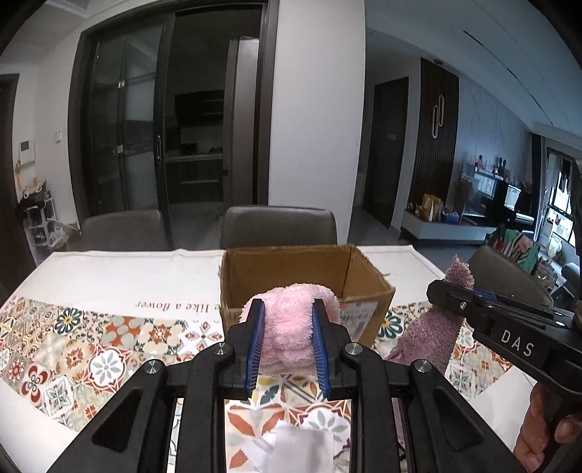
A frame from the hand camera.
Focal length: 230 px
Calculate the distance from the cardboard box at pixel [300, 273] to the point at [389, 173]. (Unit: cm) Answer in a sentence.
The distance separating the cardboard box at pixel [300, 273] and the point at [389, 173] is roughly 297.3 cm.
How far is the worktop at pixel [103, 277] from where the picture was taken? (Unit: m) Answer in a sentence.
Seen from the camera, the worktop at pixel [103, 277] lies at a depth of 0.482 m.
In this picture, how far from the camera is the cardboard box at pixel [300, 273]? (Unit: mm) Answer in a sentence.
The range from the camera to the cardboard box at pixel [300, 273] is 412 mm.
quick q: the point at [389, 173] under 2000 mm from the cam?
No
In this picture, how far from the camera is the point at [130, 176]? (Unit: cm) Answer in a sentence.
The estimated depth of the point at [130, 176] from the camera is 134.3 cm.
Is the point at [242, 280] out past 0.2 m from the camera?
Yes
